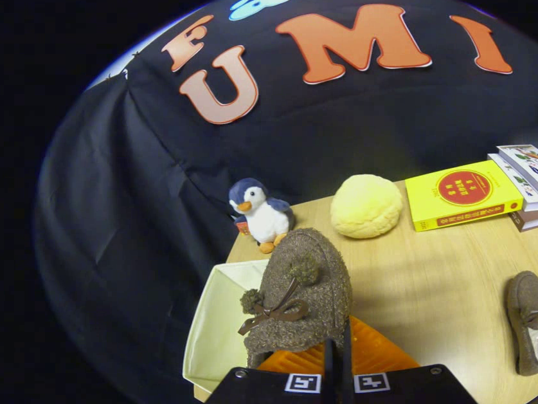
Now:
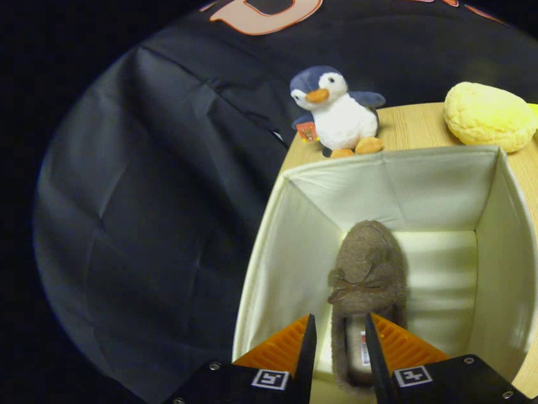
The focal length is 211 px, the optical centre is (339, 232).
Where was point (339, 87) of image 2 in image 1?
[258, 198]
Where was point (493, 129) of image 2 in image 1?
[353, 224]
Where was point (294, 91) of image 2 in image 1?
[230, 201]
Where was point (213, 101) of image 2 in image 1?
[184, 182]
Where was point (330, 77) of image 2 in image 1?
[252, 191]
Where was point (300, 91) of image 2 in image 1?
[233, 201]
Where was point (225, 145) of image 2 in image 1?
[192, 223]
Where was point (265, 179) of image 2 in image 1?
[221, 256]
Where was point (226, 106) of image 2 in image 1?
[193, 189]
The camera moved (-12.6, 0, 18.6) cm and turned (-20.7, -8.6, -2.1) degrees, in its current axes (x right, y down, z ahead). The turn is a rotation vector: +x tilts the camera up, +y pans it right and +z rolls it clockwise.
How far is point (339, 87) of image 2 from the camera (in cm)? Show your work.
Same point in image 1: (258, 198)
Lens distortion: too large to triangulate
Depth by eye: about 27.6 cm
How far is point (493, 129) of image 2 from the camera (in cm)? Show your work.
Same point in image 1: (353, 224)
Lens distortion: too large to triangulate
Depth by eye: about 21.2 cm
